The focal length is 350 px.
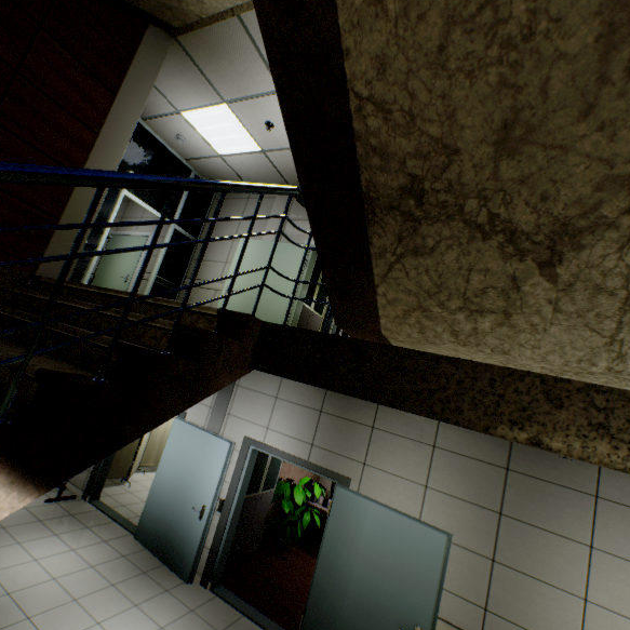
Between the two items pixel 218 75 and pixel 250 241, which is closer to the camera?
pixel 218 75

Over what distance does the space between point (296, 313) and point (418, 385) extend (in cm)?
439

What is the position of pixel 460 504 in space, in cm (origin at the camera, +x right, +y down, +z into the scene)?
(171, 223, 404)

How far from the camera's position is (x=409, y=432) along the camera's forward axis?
4.52 meters

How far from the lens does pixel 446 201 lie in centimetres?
104

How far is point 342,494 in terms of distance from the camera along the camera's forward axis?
4525mm

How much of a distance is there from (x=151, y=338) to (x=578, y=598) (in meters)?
4.66

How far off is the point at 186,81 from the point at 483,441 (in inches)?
244

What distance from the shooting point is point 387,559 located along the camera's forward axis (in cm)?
403

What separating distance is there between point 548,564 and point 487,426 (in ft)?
11.2

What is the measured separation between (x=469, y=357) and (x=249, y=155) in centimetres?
581

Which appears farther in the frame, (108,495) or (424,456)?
(108,495)

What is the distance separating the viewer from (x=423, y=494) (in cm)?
423

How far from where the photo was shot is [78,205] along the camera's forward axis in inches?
140

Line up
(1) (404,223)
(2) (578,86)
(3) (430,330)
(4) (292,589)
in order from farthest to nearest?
(4) (292,589) > (3) (430,330) > (1) (404,223) > (2) (578,86)

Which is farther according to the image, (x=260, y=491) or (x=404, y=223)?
(x=260, y=491)

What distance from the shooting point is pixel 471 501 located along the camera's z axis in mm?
4002

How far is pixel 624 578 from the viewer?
331cm

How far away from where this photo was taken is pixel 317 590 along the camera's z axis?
4294 mm

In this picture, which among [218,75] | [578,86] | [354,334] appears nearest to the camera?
[578,86]

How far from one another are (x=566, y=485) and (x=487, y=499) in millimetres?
812

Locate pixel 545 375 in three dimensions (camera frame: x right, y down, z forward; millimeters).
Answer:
(955, 254, 1439)

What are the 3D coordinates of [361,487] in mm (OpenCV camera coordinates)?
(614, 2304, 4552)
